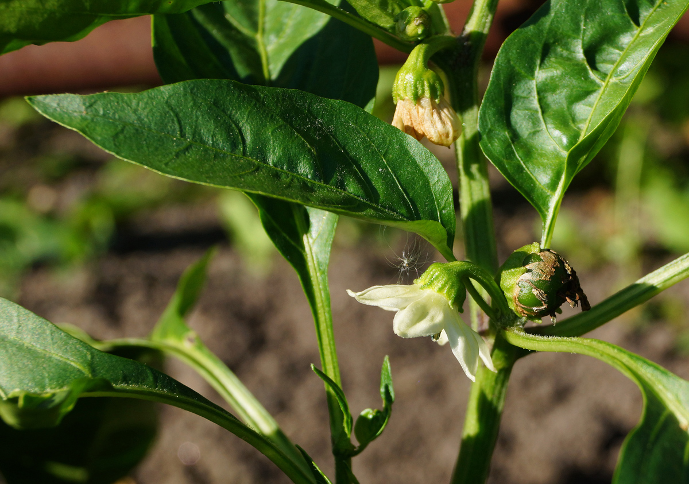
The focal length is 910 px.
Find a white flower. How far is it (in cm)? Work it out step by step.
Location: (428, 321)
Edges: (347, 289), (495, 370)
Span in the image = sqrt((495 - 347)**2 + (370 - 289)**2) = 169 px
Physical span ~ 3.0 cm
Depth = focal length * physical span / span in the image = 910 * 3.0 / 169 = 16.2 cm
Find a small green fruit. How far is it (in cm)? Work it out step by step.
Location: (540, 282)
Edges: (500, 267), (589, 305)
Span in the image = sqrt((589 - 500)**2 + (305 - 267)**2) = 97 px
Physical span ~ 1.7 cm
Depth = focal length * physical span / span in the image = 910 * 1.7 / 97 = 15.9 cm
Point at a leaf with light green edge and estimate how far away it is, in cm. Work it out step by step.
Location: (273, 148)
Edges: (28, 100), (448, 193)
Span in the image = sqrt((448 - 28)**2 + (193 - 100)**2) = 430 px
Physical span ~ 7.1 cm
Depth = focal length * physical span / span in the image = 910 * 7.1 / 430 = 15.0 cm
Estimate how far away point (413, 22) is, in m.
0.165
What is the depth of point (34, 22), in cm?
14.8
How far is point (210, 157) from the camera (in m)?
0.144
